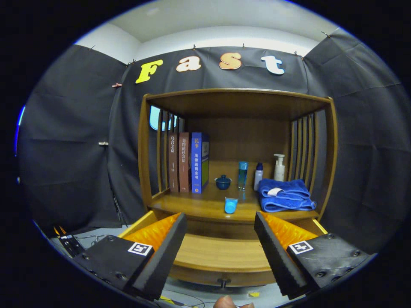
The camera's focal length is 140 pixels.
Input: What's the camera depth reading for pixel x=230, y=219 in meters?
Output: 0.331m.
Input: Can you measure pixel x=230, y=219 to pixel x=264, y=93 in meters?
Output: Approximately 0.386m.
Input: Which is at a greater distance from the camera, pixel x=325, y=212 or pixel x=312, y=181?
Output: Pixel x=325, y=212 is the more distant one.
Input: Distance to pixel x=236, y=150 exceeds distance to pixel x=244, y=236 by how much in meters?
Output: Roughly 0.323m farther from the camera.
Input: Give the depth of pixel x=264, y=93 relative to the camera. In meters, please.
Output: It's 0.293m away.
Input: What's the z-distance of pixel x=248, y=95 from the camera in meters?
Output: Close to 0.326m.
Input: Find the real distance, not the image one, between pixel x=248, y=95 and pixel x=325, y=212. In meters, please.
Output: 1.022m
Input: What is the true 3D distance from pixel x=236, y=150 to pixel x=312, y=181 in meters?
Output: 0.383m or so.
